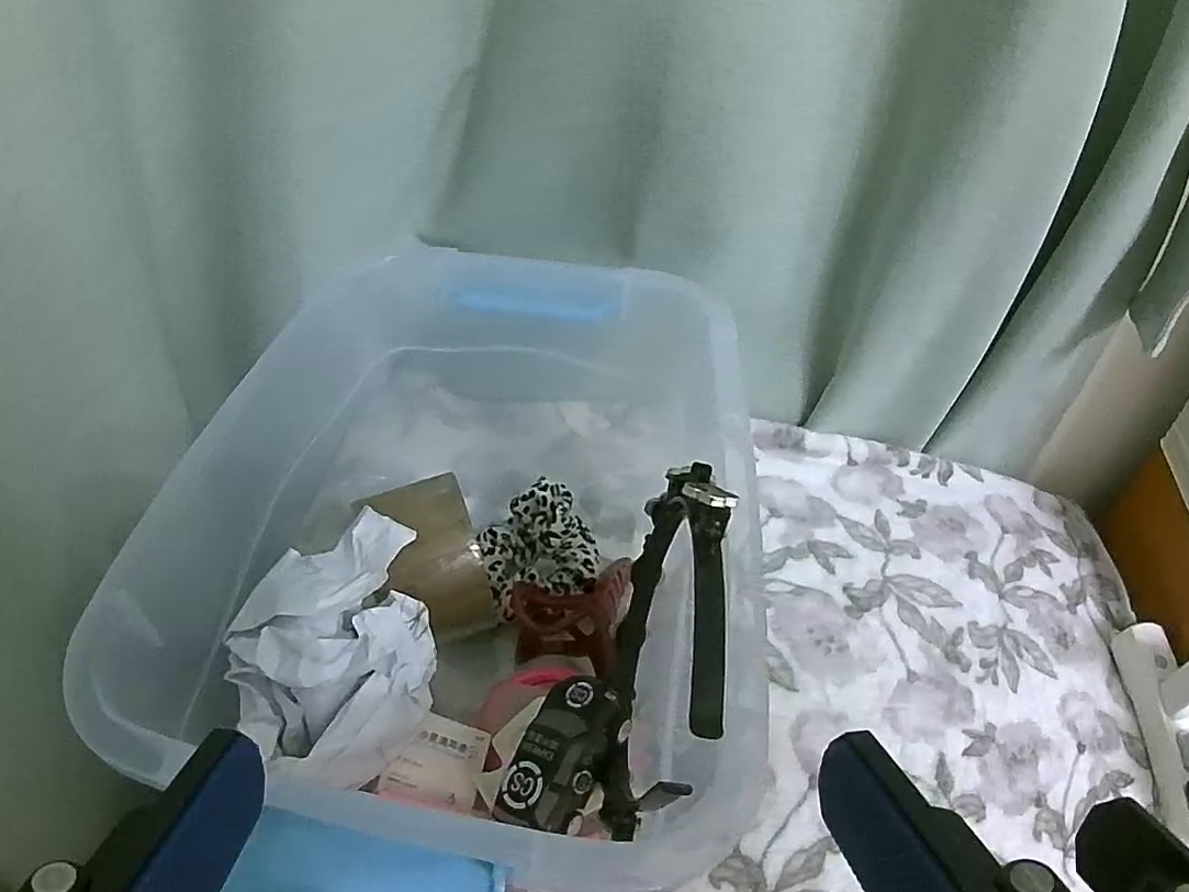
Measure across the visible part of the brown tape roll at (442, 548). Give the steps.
True span ~ 8.2 cm
Edges: (409, 484), (454, 639)
Apparent span = sqrt((454 - 409)**2 + (639 - 484)**2) = 161 px
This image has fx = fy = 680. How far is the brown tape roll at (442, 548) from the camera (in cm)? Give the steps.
Depth = focal length * true span / apparent span = 680 * 8.2 / 161 = 34.6 cm
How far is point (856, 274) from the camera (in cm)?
39.9
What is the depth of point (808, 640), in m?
0.386
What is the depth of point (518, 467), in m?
0.475
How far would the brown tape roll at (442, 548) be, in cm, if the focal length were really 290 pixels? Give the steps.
Depth = focal length * true span / apparent span = 290 * 8.2 / 161 = 14.8 cm
